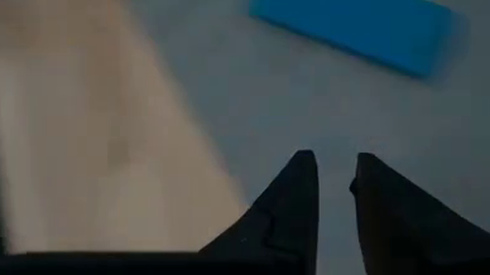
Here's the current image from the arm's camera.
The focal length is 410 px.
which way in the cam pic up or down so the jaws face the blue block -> up
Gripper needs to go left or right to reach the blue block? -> right
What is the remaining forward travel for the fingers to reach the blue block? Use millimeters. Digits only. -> 86
